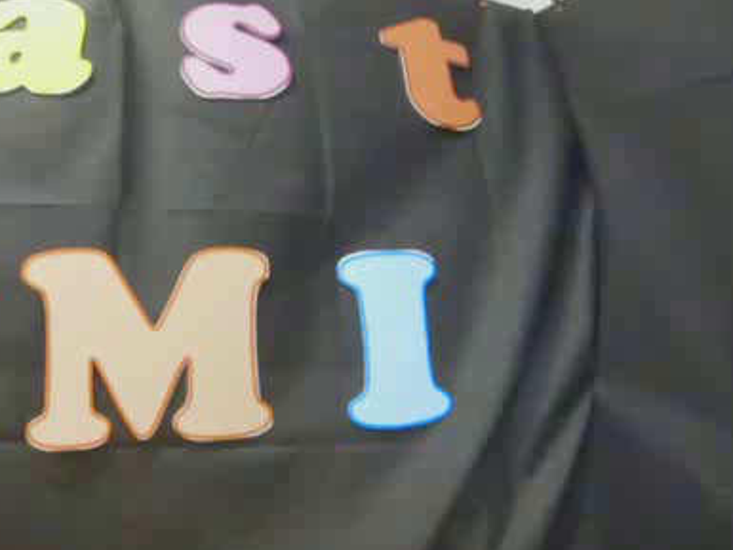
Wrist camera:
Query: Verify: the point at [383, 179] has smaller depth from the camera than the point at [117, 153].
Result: No
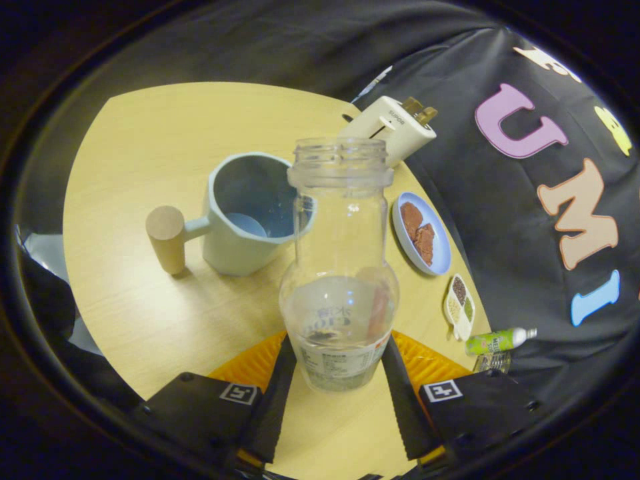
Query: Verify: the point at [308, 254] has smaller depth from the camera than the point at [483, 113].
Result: Yes
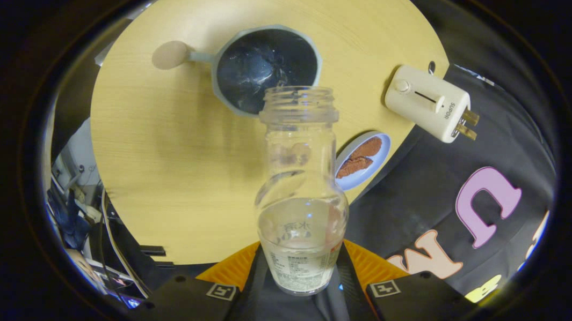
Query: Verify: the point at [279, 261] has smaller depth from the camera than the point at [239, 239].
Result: Yes
